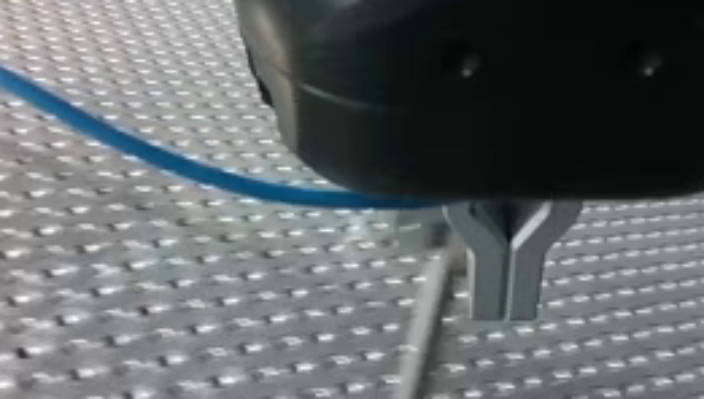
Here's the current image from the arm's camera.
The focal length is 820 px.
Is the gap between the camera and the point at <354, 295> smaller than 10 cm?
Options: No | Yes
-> No
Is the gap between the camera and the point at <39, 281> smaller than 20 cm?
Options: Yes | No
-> No
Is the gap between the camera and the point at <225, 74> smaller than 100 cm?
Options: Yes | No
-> Yes
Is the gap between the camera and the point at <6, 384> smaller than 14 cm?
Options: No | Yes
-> No
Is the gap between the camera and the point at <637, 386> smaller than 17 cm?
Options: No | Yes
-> No
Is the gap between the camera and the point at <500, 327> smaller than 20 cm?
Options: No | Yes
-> No
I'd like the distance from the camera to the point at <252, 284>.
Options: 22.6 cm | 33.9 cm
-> 33.9 cm
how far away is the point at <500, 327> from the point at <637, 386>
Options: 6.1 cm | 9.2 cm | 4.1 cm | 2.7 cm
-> 6.1 cm
